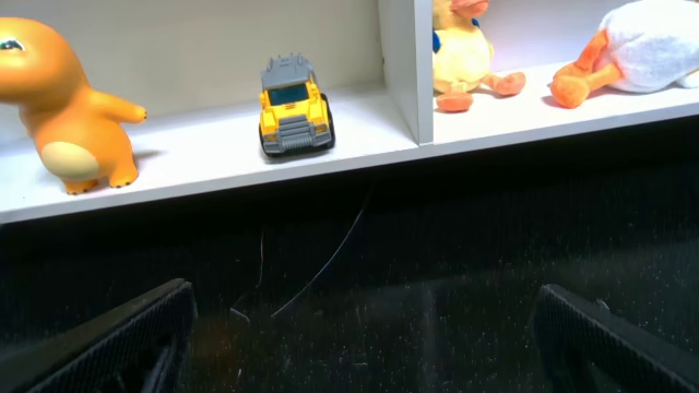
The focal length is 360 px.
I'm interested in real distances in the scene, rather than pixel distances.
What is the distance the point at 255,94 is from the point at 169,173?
18.5 cm

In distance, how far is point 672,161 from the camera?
1.306ft

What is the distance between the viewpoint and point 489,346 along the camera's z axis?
24.3 centimetres

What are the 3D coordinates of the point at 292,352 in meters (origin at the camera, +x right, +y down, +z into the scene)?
(-0.036, 0.114, 0.260)

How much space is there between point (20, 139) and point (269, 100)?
40.6cm

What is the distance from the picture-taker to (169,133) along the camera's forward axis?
1.320 ft

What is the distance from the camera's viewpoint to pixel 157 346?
0.084 metres

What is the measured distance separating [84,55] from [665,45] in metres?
0.585

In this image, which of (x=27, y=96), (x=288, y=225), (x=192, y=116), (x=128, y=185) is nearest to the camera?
(x=27, y=96)

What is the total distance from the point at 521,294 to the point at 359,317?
12.8cm

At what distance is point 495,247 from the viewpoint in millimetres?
323

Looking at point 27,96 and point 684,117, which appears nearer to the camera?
point 27,96

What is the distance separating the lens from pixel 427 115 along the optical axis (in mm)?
283

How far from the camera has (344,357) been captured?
25.0 centimetres

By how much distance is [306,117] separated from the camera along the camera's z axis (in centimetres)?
28.1

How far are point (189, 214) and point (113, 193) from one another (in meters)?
0.139

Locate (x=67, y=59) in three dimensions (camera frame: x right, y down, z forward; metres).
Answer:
(-0.203, -0.102, 0.260)

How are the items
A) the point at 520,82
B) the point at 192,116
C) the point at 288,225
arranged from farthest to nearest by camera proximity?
the point at 192,116 > the point at 288,225 > the point at 520,82

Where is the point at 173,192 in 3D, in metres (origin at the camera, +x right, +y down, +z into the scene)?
(-0.145, -0.004, 0.303)

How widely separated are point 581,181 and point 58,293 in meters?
0.560

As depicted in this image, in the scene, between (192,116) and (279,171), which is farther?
(192,116)

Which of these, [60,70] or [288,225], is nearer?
[60,70]

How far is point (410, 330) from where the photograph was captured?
10.33 inches
